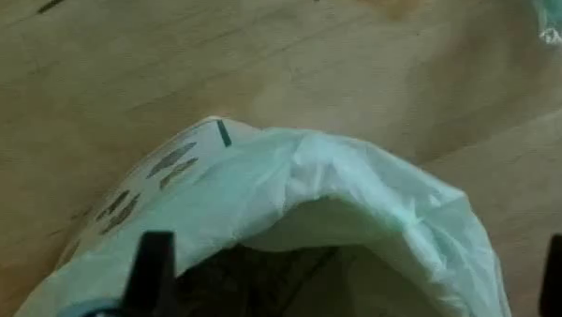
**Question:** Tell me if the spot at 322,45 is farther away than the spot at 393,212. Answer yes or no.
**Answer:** Yes

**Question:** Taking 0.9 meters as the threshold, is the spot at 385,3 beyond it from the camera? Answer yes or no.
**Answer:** No

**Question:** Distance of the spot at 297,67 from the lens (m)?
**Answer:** 0.466

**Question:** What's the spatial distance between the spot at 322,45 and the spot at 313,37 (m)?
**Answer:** 0.008

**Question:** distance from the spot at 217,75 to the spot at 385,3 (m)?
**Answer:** 0.121

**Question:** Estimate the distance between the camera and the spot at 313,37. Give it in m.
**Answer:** 0.462

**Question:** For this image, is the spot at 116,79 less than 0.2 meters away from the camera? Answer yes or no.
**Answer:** No

